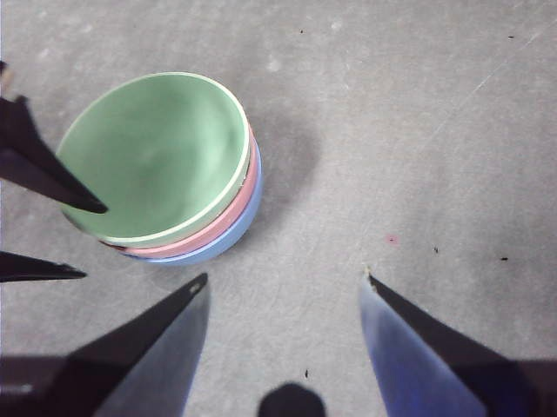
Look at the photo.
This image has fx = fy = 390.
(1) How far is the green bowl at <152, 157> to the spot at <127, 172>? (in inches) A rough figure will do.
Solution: Approximately 1in.
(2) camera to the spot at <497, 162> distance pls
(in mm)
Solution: Close to 356mm.
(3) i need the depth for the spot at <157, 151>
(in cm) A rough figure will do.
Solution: That's 37cm.
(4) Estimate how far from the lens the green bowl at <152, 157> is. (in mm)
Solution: That's 366mm.
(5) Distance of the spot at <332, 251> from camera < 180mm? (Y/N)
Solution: N
